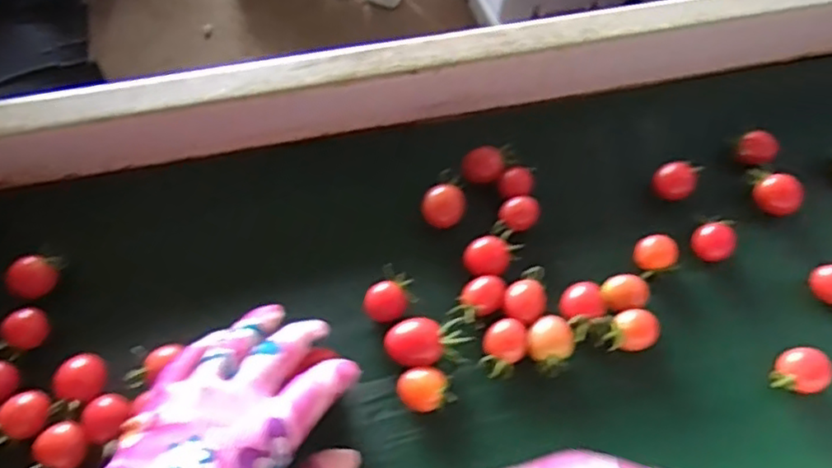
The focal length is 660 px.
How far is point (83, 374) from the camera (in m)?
0.37
